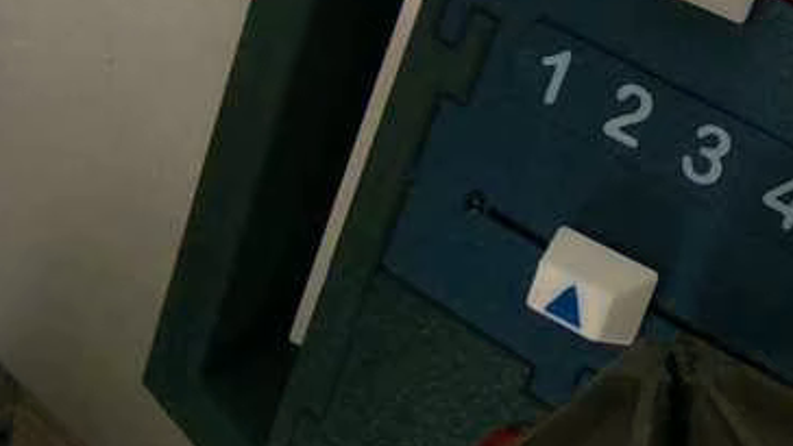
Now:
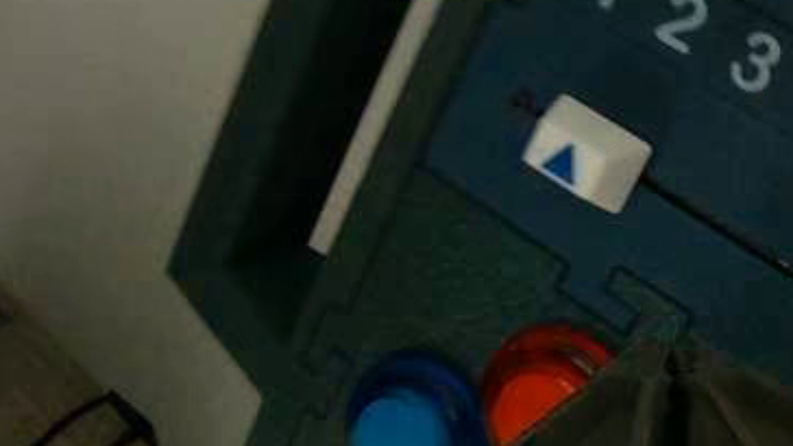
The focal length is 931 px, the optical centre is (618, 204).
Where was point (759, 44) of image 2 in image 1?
[708, 136]
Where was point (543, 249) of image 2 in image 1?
[508, 350]
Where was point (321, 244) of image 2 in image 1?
[298, 338]
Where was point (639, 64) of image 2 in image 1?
[589, 160]
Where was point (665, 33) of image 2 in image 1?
[613, 128]
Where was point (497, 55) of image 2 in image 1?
[447, 155]
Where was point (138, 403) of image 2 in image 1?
out of view
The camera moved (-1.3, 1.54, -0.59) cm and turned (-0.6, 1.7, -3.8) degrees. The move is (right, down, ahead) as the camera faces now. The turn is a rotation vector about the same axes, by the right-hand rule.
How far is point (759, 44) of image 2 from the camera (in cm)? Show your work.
Match in image 1: (708, 136)
Lens distortion: small
With the camera's turn undone = (708, 136) rotated by (0.6, -1.7, 3.8) degrees = (685, 132)
Disparity in y = 132 - 44 = 88 px
Pixels from centre = 132 - 204 = -72 px
Depth = (focal length * move down - pixels from centre * move ahead) / disparity = (931 * 1.54 - (-72) * (-0.59)) / 88 = (1433.74 - 42.48) / 88 = 1391.26 / 88 = 15.8 cm
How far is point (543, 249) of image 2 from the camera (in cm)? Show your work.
Match in image 1: (508, 350)
Lens distortion: small
With the camera's turn undone = (508, 350) rotated by (0.6, -1.7, 3.8) degrees = (471, 332)
Disparity in y = 332 - 249 = 83 px
Pixels from centre = 332 - 204 = 128 px
Depth = (focal length * move down - pixels from centre * move ahead) / disparity = (931 * 1.54 - 128 * (-0.59)) / 83 = (1433.74 - (-75.52)) / 83 = 1509.26 / 83 = 18.2 cm
